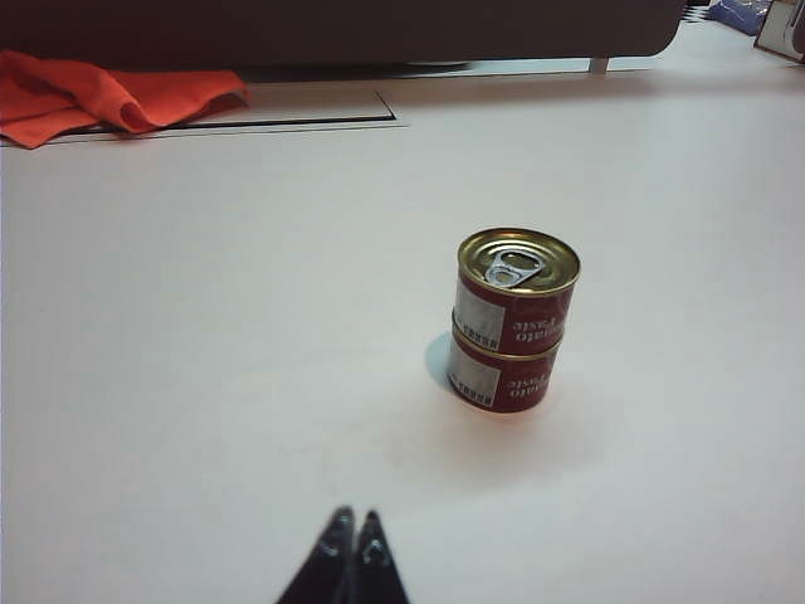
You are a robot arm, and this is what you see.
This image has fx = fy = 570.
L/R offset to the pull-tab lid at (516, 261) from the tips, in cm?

right 5.4

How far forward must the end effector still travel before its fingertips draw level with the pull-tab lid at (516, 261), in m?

0.168

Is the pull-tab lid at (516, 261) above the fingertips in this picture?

yes

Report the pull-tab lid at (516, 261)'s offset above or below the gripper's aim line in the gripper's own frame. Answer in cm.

down 2.7

